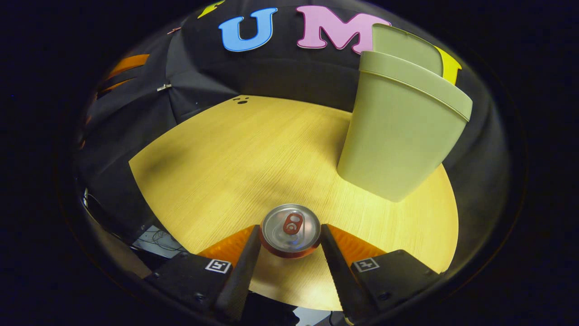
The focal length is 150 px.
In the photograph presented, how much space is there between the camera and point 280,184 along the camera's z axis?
0.977ft

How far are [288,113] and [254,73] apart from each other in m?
0.341

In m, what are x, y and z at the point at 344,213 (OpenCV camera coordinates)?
(0.102, 0.098, 0.248)

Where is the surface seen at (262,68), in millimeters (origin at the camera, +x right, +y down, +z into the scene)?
(-130, -536, 525)

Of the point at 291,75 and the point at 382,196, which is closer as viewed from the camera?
the point at 382,196

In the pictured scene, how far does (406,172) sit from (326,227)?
0.199m

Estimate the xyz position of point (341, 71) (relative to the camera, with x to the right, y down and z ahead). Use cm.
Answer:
(19.9, -41.7, 41.3)

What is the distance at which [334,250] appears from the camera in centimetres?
9.1

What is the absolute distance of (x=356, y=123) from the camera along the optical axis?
0.718ft

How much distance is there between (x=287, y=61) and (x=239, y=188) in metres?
0.589

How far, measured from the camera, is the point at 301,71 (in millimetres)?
489

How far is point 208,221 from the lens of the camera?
0.223 meters

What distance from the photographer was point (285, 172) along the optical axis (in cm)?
32.4

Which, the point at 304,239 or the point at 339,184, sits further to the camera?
the point at 339,184

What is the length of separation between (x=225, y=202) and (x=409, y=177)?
36.0 centimetres

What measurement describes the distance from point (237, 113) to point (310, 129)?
33.2 cm

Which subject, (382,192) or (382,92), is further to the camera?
(382,192)

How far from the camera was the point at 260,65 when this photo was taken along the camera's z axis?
0.510 meters

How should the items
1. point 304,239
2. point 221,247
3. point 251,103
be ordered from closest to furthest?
point 221,247 < point 304,239 < point 251,103

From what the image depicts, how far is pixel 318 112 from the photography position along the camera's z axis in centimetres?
57.2

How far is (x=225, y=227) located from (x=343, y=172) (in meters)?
0.270

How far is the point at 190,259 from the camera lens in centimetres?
5.7

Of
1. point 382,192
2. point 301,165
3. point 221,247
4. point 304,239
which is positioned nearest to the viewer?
point 221,247
